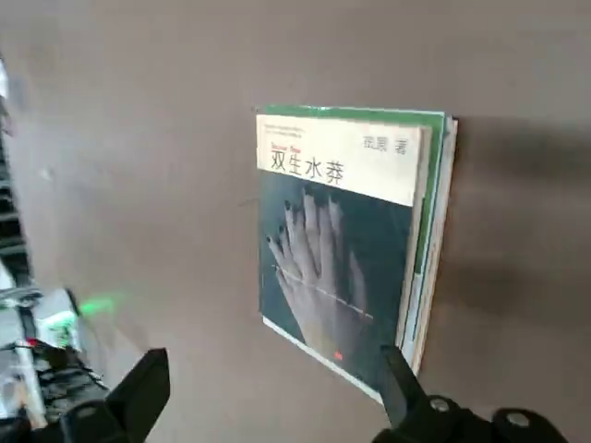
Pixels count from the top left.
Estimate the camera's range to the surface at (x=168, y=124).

21.6 inches

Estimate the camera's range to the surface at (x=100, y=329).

41.5 inches

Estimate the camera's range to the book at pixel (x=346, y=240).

11.2 inches

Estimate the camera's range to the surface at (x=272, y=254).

14.3 inches

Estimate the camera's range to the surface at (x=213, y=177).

19.3 inches

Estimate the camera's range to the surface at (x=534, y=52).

8.7 inches

